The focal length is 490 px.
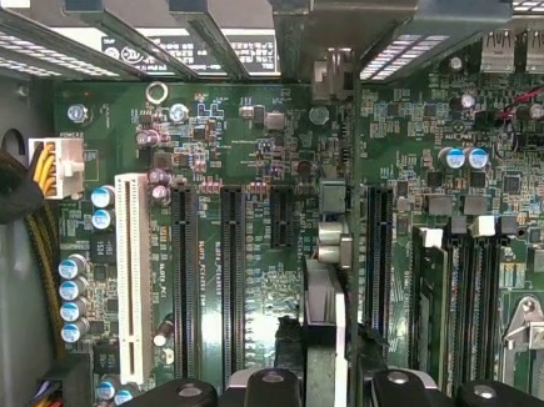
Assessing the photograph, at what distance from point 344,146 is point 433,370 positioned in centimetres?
10.0

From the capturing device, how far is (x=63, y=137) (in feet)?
0.626

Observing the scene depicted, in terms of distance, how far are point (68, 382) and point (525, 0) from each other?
217 millimetres

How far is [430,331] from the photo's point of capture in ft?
0.656

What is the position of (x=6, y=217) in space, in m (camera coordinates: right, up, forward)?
(-0.082, -0.004, 0.158)

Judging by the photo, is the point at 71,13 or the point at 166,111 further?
the point at 166,111

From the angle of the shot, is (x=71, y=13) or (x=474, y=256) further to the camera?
(x=474, y=256)

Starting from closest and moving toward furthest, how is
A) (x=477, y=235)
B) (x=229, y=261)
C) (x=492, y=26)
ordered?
(x=492, y=26) < (x=477, y=235) < (x=229, y=261)

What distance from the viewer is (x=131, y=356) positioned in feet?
0.679

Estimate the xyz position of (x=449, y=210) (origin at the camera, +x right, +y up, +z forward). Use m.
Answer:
(0.075, -0.003, 0.203)

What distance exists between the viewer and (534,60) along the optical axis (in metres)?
0.183

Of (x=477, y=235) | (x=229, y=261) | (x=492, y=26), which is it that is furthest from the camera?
(x=229, y=261)

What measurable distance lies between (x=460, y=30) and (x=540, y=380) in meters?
0.178

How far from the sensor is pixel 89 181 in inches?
8.29

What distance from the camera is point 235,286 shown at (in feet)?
0.702

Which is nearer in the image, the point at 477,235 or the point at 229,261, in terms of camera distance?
the point at 477,235

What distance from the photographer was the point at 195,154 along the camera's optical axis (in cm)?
20.8

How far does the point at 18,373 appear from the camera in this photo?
0.650 ft

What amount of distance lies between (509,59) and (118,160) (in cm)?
16.3

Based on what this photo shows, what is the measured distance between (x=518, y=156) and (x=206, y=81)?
0.135 meters

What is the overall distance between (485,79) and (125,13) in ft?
0.494

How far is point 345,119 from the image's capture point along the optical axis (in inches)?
8.04

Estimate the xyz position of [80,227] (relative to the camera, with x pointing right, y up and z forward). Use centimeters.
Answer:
(-8.0, -1.0, 21.2)
